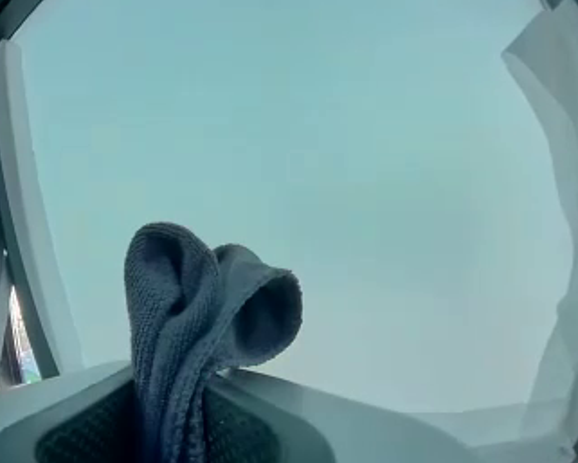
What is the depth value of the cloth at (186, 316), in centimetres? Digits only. 8.0
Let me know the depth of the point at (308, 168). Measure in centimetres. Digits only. 26.4
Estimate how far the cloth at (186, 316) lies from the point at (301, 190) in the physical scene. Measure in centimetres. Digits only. 20.3
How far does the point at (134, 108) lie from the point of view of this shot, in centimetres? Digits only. 28.0
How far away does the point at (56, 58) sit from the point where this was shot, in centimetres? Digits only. 27.8
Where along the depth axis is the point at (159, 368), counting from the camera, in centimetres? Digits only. 7.2
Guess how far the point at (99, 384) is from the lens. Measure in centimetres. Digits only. 6.0
